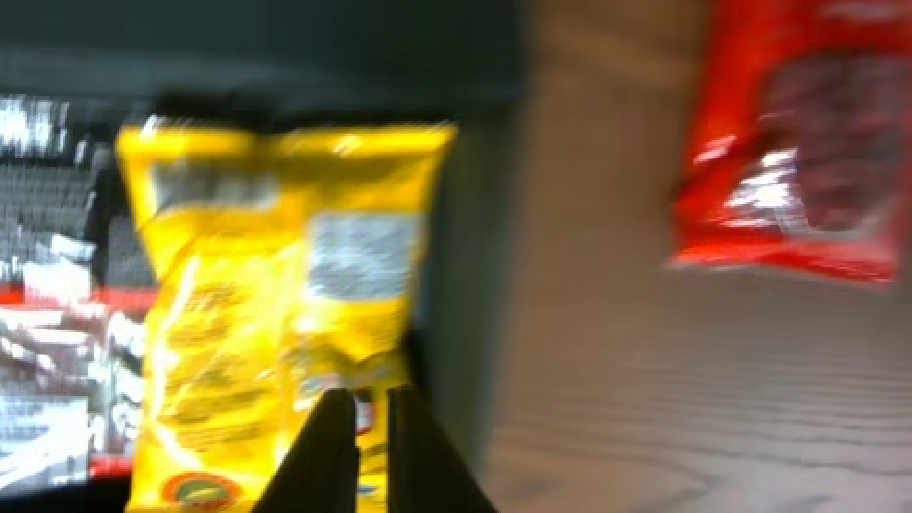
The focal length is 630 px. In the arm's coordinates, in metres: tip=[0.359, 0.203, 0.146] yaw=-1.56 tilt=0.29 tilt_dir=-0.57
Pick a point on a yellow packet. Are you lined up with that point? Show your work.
Yellow packet: pixel (219, 239)
Spot straight below the gripper: (310, 248)
Gap right in the picture ≈ -0.029 m
Gap up in the picture ≈ 0.004 m
Picture right, in the arm's axes = (cos(yaw), sin(yaw)) = (cos(-1.56), sin(-1.56)) = (0.011, -1.000)
Picture up, in the arm's axes = (-sin(yaw), cos(yaw)) = (1.000, 0.011)
Move = gap right * picture right + gap up * picture up = -0.029 * (0.011, -1.000) + 0.004 * (1.000, 0.011) = (0.004, 0.029) m
Goal = tip + move = (0.359, 0.203) + (0.004, 0.029) = (0.363, 0.232) m
Length of the move = sqrt(0.004^2 + 0.029^2) = 0.029 m
Lined up (within 0.02 m)? 0.029 >= 0.02, so no
